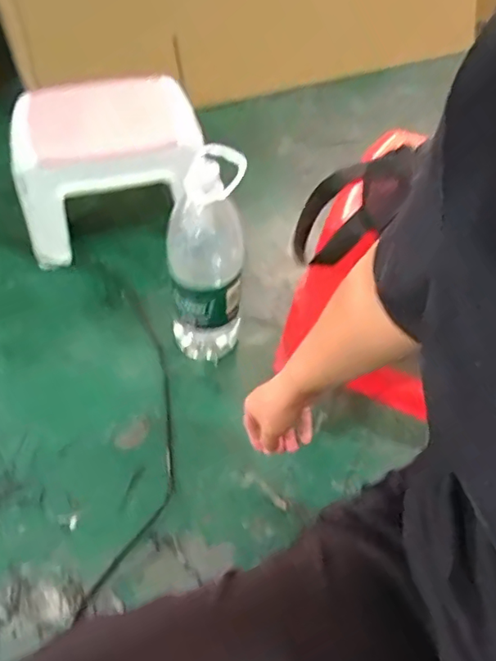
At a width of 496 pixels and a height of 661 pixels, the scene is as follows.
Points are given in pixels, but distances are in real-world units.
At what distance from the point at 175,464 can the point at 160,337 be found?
264 mm

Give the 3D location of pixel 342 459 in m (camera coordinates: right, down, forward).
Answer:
(0.132, 0.179, 0.760)

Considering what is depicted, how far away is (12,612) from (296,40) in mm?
1405

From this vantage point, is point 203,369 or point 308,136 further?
point 308,136

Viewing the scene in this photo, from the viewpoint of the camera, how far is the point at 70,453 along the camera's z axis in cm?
75.8

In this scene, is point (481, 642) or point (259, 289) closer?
point (481, 642)

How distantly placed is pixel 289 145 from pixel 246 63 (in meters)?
0.33

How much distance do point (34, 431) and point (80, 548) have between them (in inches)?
7.40

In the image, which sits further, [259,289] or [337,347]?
[259,289]

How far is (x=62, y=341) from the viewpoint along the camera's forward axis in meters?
0.87

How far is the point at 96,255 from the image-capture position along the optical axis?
0.94 meters

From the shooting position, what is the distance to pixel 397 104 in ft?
4.27

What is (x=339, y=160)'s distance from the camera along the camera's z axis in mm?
1214

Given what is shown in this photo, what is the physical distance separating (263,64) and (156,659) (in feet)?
4.71

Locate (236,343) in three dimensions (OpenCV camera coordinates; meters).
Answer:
(-0.019, 0.021, 0.858)

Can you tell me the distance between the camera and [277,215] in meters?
1.12

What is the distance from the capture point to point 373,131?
1.28 metres

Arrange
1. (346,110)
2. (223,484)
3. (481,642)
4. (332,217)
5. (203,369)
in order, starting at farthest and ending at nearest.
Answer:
(346,110) → (203,369) → (223,484) → (332,217) → (481,642)

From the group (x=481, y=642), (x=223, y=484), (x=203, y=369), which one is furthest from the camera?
(x=203, y=369)

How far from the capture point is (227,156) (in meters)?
0.64

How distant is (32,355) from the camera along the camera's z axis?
0.84 m

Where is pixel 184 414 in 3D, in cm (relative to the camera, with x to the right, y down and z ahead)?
(-8.9, 11.8, 76.4)

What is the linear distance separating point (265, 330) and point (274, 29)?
2.951 ft
